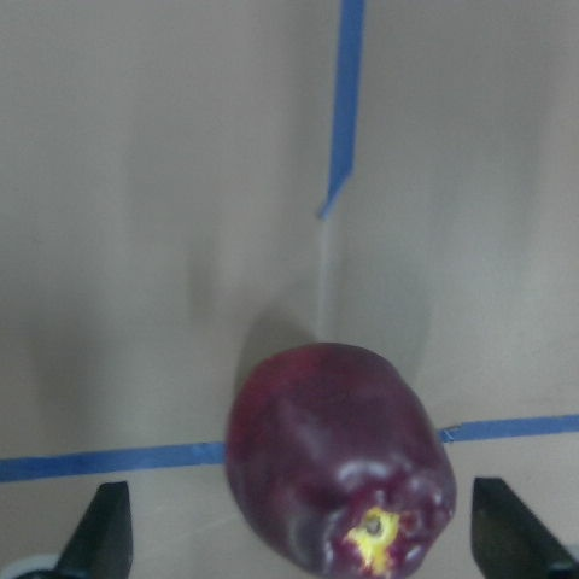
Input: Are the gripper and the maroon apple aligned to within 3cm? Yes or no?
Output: yes
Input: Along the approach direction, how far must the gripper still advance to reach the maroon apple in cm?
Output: 1.7
